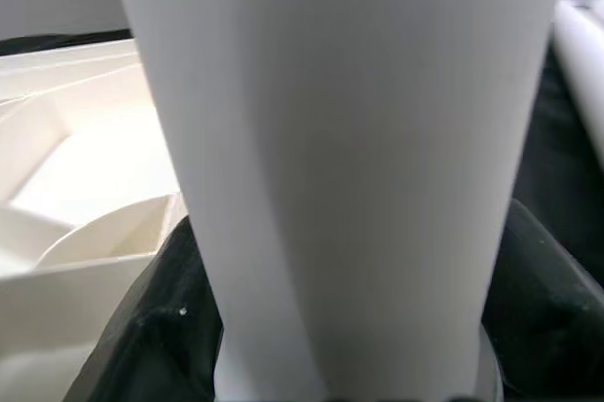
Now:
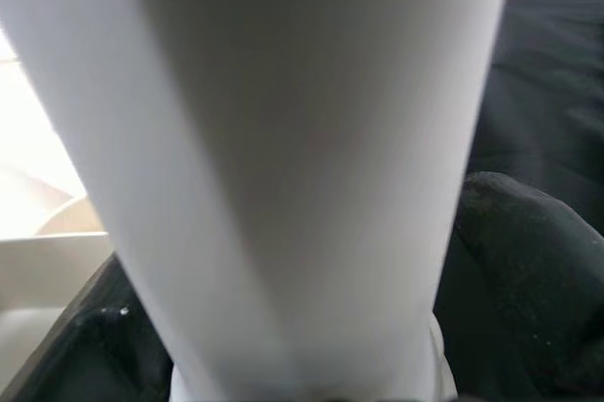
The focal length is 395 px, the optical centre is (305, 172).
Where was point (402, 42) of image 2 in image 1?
out of view
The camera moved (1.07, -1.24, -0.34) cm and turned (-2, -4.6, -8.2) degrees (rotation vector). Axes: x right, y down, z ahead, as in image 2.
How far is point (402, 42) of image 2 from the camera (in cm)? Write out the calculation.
Match in image 1: out of view, so can't triangulate
Estimated depth ≈ 4.2 cm
